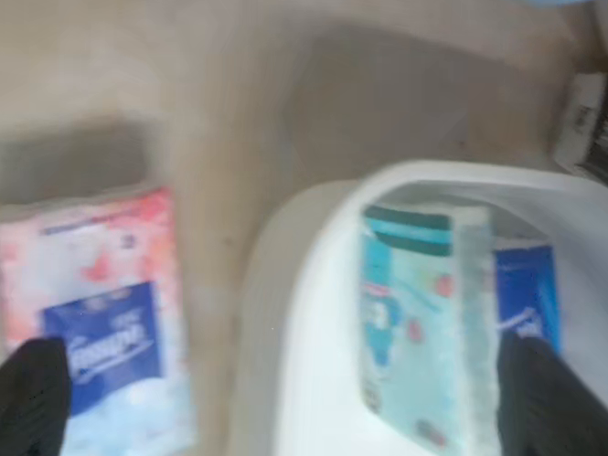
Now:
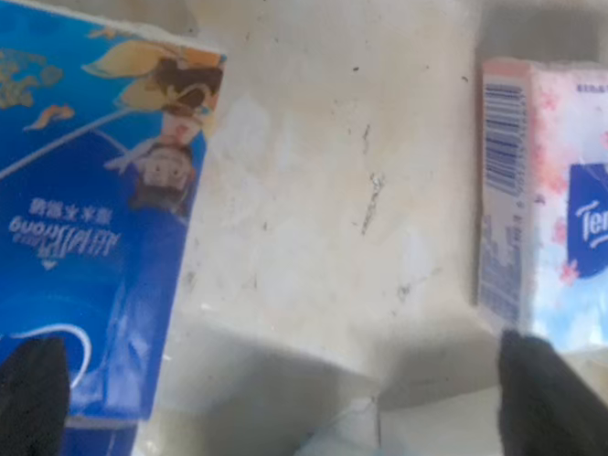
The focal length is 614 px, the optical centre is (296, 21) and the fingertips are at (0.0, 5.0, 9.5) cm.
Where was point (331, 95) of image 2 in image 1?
out of view
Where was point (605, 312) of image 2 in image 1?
[109, 443]
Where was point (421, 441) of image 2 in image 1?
out of view
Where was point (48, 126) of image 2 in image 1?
out of view
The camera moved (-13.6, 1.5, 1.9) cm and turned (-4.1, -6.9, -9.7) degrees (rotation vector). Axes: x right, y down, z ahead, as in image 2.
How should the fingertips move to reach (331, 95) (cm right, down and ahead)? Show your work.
In image 1: out of view, so can't triangulate
Estimated depth ≈ 17.4 cm
Right of the camera = (x − centre x) × depth / focal length = (331 − 296) × 17.4 / 614 = 1.0 cm
Down from the camera = (y − centre y) × depth / focal length = (95 − 21) × 17.4 / 614 = 2.1 cm
From the fingertips = (right, down, depth) − fingertips = (1.0, 2.1, 17.4) − (0.0, 5.0, 9.5) = (1.0, -2.9, 7.9) cm
Would closing now pinch that exact spot? no
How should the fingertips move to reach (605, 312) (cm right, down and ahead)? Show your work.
In image 1: (109, 443)
Lens distortion: small
Corrected for the turn = (109, 443) rotated by (4.1, 6.9, 9.7) degrees = (134, 341)
Parallax in x = 134 − 605 = -471 px
Pixels from centre = 134 − 296 = -162 px
Depth = (focal length × move right − pixels from centre × move ahead) / parallax = (614 × (-13.6) − (-162) × 1.9) / (-471) = (-8350.4 − (-307.8)) / (-471) = -8042.6 / (-471) = 17.1 cm
Right of the camera ≈ 8.6 cm
Down from the camera ≈ 7.6 cm
From the fingertips = (right, down, depth) − fingertips = (8.6, 7.6, 17.1) − (0.0, 5.0, 9.5) = (8.6, 2.6, 7.6) cm
Would closing now pinch that exact spot? no
